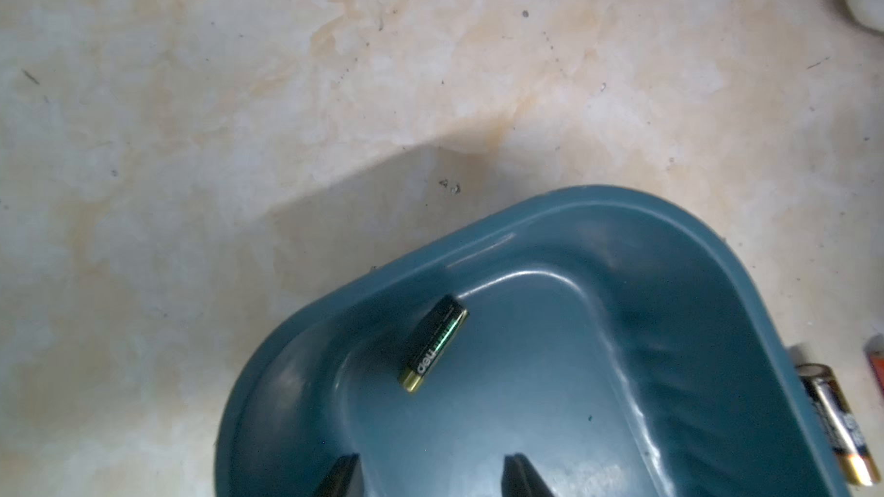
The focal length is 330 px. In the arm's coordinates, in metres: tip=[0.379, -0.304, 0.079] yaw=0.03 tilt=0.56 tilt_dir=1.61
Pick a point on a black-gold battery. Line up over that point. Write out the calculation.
Black-gold battery: pixel (433, 334)
Going straight down, the gripper lands at: (442, 412)
Offset right in the image ≈ -0.004 m
Offset up in the image ≈ 0.035 m
Image right, in the arm's axes = (cos(yaw), sin(yaw)) = (cos(0.03), sin(0.03)) = (1.000, 0.030)
Image up, in the arm's axes = (-sin(yaw), cos(yaw)) = (-0.030, 1.000)
Move = offset right × image right + offset up × image up = -0.004 × (1.000, 0.030) + 0.035 × (-0.030, 1.000) = (-0.005, 0.035) m
Goal = tip + move = (0.379, -0.304) + (-0.005, 0.035) = (0.374, -0.269) m
Length of the move = √((-0.005)² + 0.035²) = 0.035 m
Lined up to begin with (within 0.02 m)? 0.035 ≥ 0.02, so no
